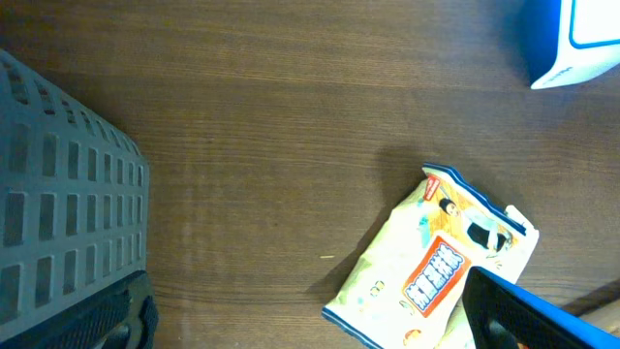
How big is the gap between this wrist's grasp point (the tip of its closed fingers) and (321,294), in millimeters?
296

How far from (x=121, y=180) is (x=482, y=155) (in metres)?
0.412

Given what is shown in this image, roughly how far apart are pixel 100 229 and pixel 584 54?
20.45 inches

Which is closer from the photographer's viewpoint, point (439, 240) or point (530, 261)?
point (439, 240)

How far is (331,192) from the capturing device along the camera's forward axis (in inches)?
15.10

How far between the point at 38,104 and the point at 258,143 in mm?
218

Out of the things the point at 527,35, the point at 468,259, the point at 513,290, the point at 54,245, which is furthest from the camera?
the point at 527,35

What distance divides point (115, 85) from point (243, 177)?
19.4 centimetres

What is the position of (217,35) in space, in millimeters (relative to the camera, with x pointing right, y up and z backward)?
(-118, 176, -394)

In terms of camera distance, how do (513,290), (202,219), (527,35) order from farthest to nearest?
(527,35) → (202,219) → (513,290)

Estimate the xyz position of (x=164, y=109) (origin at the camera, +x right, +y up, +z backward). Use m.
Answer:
(-0.180, 0.081, -0.382)

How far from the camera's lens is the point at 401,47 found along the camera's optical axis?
0.404m

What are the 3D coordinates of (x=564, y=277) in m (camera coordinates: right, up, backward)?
(0.315, -0.128, -0.388)

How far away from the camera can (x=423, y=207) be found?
349 millimetres

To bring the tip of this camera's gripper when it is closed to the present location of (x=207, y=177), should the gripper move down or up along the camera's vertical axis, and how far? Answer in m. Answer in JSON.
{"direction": "up", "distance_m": 0.031}

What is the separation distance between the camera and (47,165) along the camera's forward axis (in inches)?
7.59

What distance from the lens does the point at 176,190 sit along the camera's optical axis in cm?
37.4

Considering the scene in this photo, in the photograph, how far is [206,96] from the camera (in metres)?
0.386

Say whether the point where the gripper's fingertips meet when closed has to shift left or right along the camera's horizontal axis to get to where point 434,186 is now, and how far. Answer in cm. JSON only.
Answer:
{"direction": "right", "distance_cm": 13.7}

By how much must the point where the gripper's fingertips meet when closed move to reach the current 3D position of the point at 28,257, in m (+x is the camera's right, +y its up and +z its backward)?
(-0.158, -0.012, -0.080)

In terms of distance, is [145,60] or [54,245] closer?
[54,245]

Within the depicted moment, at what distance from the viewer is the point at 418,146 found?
394 mm

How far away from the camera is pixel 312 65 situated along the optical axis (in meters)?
0.396

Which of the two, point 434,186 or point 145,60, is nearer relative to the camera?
point 434,186

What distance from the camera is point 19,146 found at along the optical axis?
0.171m

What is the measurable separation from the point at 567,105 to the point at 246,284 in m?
0.469

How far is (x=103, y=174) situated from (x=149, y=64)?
188 millimetres
